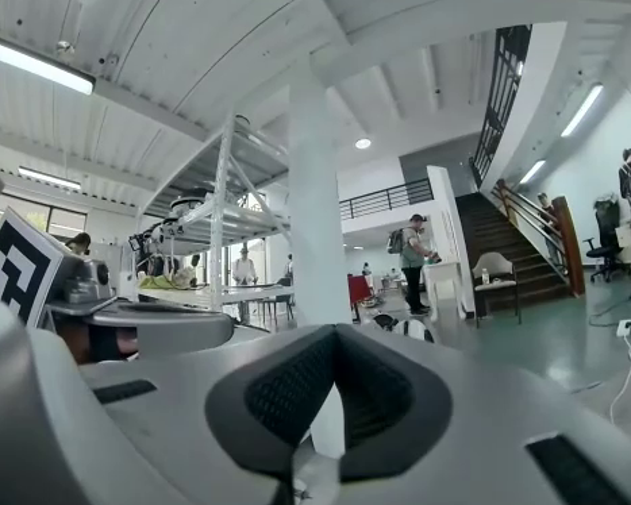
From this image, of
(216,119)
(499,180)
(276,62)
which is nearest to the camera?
(276,62)

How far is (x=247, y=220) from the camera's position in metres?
1.172

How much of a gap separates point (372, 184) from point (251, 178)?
5629 millimetres

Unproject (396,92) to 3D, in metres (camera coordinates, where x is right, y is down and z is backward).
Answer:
(2.068, -4.180, -4.077)

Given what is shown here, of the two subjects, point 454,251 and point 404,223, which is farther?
point 404,223

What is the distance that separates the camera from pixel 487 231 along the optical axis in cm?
306.3

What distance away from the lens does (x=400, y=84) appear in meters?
3.781

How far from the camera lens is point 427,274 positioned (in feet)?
7.548

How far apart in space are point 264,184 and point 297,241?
66.5cm

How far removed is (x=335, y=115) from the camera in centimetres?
449.2

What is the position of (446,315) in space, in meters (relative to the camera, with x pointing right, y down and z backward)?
(1.696, 0.887, -2.368)

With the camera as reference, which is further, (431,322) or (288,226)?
(431,322)

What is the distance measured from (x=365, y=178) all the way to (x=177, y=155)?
5549 millimetres

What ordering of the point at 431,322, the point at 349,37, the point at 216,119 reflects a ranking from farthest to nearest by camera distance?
the point at 431,322 > the point at 216,119 > the point at 349,37

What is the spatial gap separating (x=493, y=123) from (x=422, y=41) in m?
3.404

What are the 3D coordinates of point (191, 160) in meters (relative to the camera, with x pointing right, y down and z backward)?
(-0.750, -0.517, -1.048)

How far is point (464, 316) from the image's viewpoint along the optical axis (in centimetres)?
204.5

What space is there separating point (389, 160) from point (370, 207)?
172.4 cm

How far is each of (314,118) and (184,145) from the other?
6.493 feet

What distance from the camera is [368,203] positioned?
20.935ft

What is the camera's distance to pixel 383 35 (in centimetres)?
86.4

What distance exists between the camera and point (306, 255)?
3.473 ft
